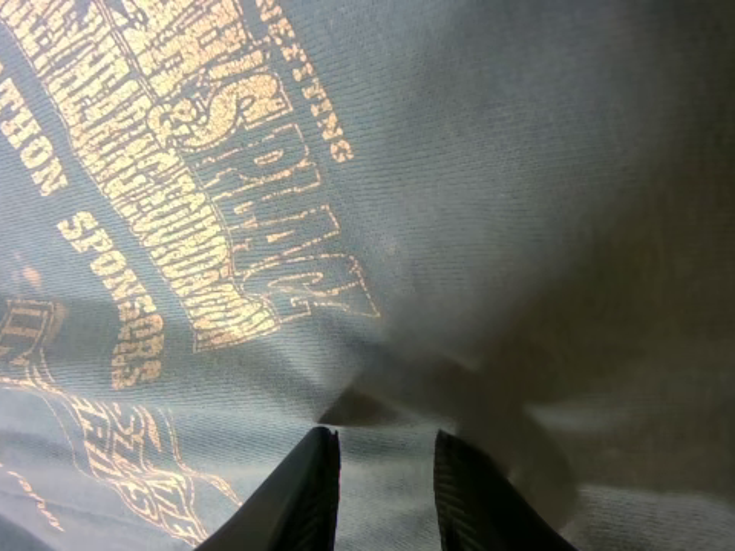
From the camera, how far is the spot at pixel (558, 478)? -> Measured from the camera, the spot at pixel (558, 478) is 8.5 cm away.
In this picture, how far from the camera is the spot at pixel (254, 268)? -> The distance from the camera to the spot at pixel (254, 268) is 9.1 cm.
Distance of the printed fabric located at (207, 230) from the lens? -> Relative to the camera, the printed fabric located at (207, 230) sits at a depth of 9.1 cm.
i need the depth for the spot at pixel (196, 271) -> Measured from the camera, the spot at pixel (196, 271) is 9.6 cm away.
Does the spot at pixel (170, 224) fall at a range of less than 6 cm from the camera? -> Nope
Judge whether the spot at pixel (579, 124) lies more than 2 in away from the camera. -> Yep
